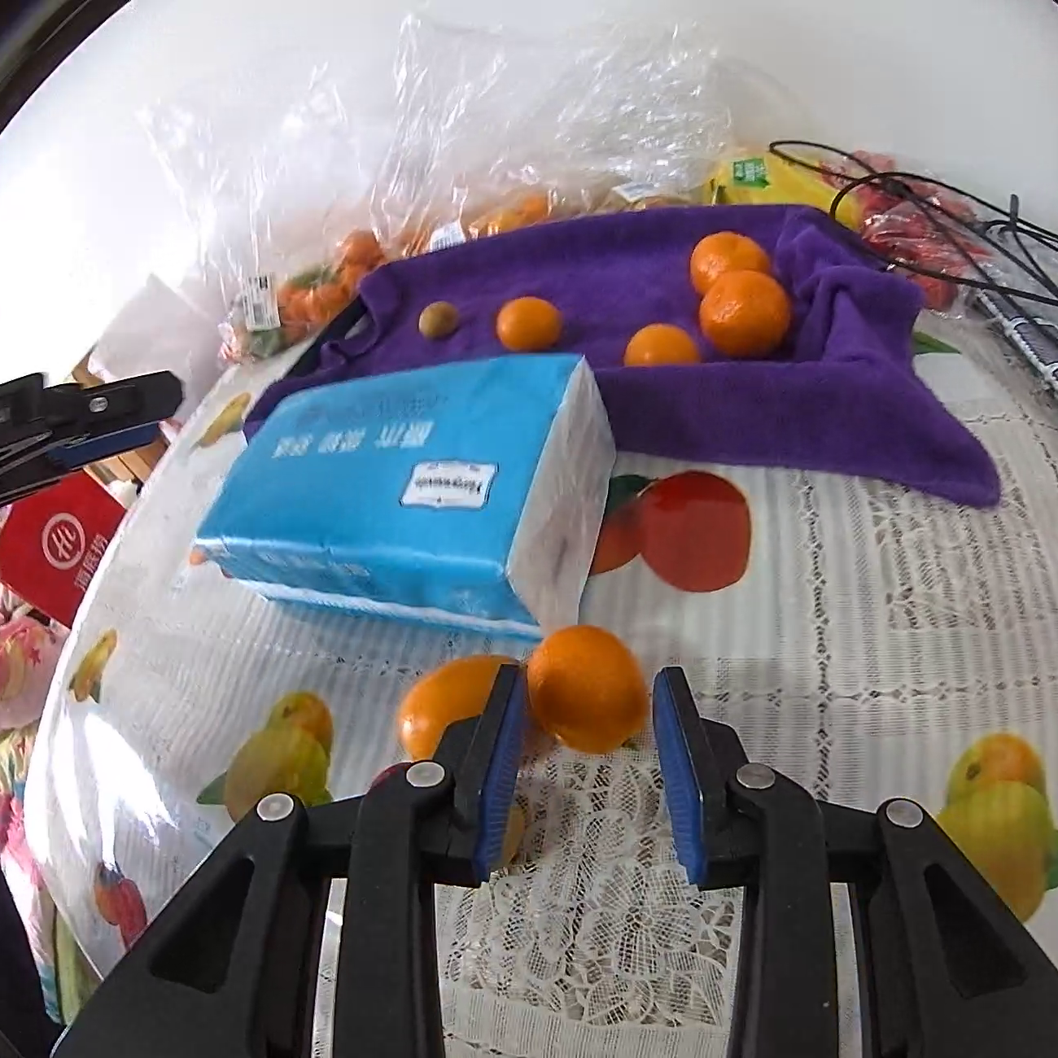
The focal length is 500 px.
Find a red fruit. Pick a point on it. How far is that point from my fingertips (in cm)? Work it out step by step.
Where the fingertips would meet: at (594, 692), depth ≈ 12.9 cm
Red fruit: at (695, 523), depth ≈ 17.8 cm
Ahead = object depth - fingertip depth = 17.8 - 12.9 = 4.9 cm
Right of the fingertips ≈ 3.7 cm
Down from the fingertips ≈ -4.8 cm
Distance = sqrt(ahead^2 + right^2 + down^2) = sqrt(4.9^2 + 3.7^2 + (-4.8)^2) = 7.8 cm
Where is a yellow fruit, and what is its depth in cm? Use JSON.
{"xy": [998, 758], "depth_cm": 10.4}
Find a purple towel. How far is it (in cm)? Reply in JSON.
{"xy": [840, 402], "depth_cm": 15.8}
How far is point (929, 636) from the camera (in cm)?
13.3
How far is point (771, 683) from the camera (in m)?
0.140
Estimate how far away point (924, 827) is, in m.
0.059
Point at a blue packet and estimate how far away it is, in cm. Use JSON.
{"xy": [447, 494], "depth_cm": 13.0}
